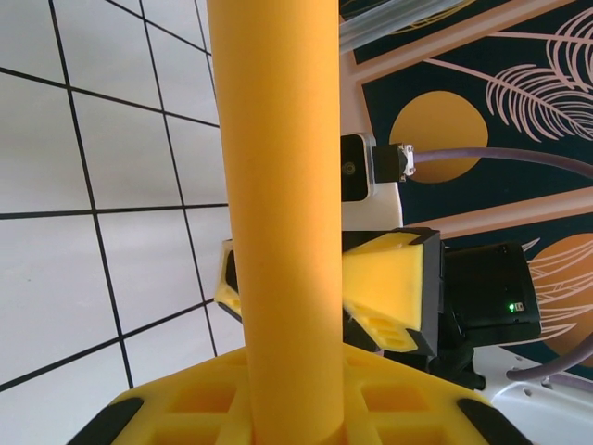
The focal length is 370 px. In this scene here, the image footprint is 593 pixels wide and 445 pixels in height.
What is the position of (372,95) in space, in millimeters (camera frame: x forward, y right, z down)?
(764, 163, -269)

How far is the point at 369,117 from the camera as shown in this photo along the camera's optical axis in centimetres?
76.9

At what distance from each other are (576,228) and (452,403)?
735mm

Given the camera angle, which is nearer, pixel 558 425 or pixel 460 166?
pixel 558 425

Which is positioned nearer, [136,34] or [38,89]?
[38,89]

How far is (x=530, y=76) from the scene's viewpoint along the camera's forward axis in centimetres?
65.0

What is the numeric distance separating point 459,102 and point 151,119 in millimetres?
586

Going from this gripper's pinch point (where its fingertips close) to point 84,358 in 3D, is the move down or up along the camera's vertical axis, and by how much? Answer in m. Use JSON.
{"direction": "down", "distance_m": 0.059}

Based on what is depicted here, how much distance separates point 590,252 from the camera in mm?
624

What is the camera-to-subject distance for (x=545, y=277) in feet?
2.150

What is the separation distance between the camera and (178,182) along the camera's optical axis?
37.4cm

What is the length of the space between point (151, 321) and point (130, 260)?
0.181 ft

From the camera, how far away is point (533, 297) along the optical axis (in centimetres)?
23.6

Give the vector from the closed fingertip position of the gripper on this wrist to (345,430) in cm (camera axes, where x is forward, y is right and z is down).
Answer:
(-3.8, 0.6, -0.3)

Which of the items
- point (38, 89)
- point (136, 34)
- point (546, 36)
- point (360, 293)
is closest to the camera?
point (360, 293)

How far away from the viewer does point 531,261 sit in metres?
0.664

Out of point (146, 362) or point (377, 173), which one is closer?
point (377, 173)

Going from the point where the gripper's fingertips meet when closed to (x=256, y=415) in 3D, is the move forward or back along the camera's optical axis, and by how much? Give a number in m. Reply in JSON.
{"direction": "back", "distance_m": 0.037}

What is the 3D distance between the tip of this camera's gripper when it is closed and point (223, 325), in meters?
0.314

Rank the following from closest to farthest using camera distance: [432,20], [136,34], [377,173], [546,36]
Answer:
[377,173] < [136,34] < [546,36] < [432,20]

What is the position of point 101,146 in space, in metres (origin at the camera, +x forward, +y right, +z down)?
(0.300, -0.160, -0.064)

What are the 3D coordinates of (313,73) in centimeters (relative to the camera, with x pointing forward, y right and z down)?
(4.3, 0.2, -1.8)

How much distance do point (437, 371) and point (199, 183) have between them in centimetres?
29.4

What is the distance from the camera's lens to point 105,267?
282 millimetres

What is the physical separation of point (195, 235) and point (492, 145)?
1.917 ft

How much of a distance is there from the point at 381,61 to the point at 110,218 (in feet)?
2.138

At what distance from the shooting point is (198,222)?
38.8 cm
